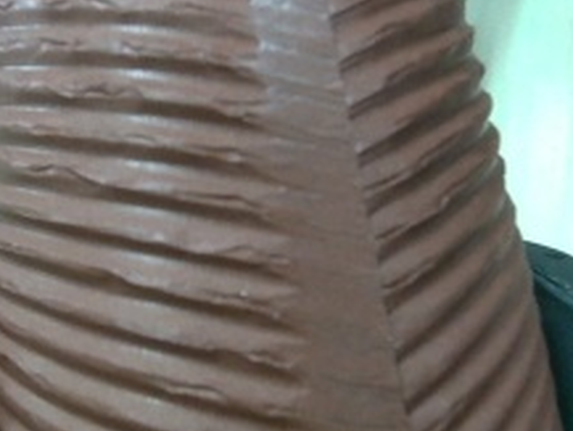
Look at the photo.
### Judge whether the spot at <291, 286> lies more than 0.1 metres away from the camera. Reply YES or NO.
NO

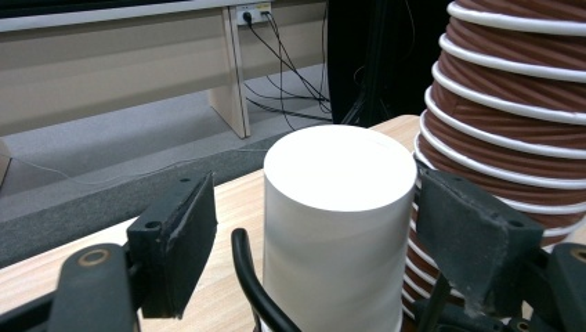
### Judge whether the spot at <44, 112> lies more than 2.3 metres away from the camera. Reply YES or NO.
NO

